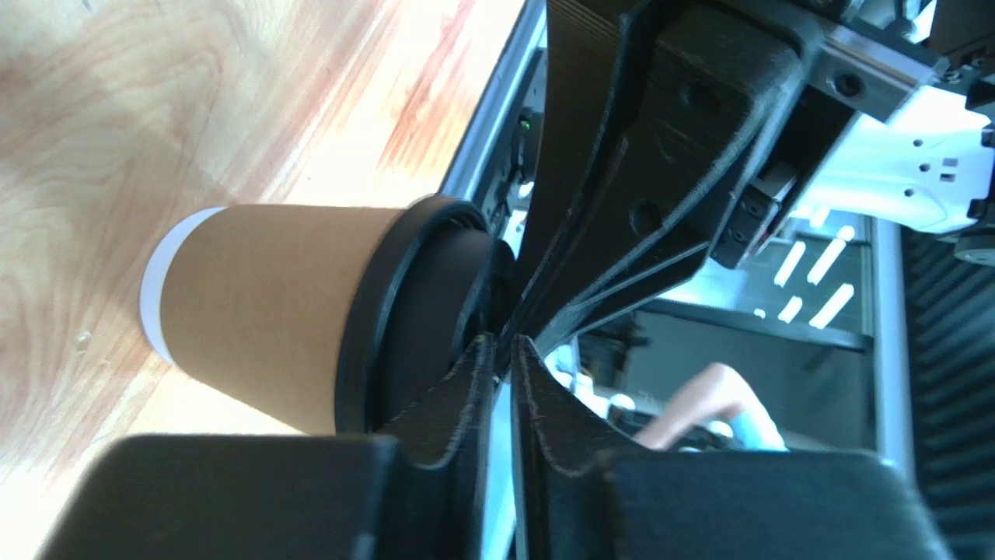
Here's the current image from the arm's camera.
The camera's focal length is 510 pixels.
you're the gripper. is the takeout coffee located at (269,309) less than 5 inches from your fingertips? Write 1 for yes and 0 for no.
1
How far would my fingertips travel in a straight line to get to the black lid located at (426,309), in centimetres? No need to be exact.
~3 centimetres
